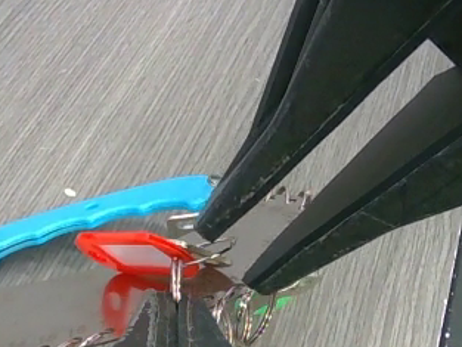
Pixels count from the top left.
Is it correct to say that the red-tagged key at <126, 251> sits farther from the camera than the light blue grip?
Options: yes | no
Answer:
no
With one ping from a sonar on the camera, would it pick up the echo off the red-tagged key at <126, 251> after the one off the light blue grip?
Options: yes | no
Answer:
no
